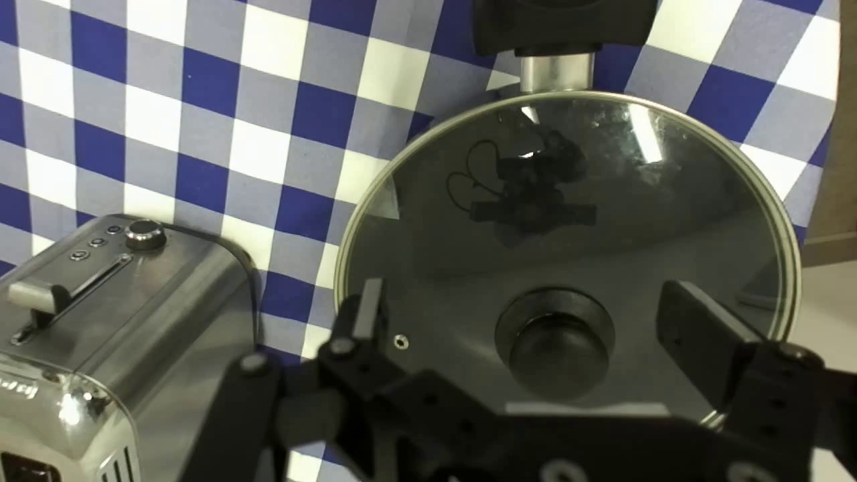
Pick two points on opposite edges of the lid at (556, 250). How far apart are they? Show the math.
Actual span ≈ 23.7 cm
Endpoints: (344, 241), (796, 262)
Span in the image = √((796 - 344)² + (262 - 241)²) = 452 px
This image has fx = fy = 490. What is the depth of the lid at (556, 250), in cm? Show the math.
Distance from the camera = focal length · actual span / span in the image = 490 · 23.7 / 452 = 25.7 cm
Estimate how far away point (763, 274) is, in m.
0.257
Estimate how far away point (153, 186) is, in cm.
40.1
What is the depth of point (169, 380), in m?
0.320
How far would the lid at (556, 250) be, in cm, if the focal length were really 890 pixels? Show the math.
Distance from the camera = focal length · actual span / span in the image = 890 · 23.7 / 452 = 46.7 cm
